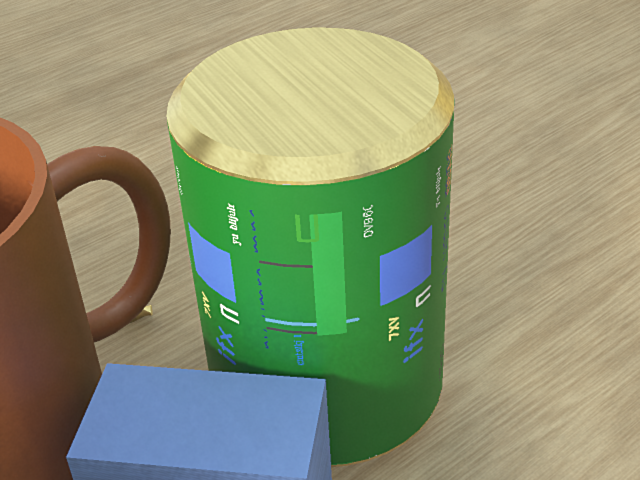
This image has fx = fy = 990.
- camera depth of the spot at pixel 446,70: 480mm.
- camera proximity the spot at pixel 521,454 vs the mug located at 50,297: The mug located at 50,297.
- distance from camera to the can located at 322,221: 233mm.
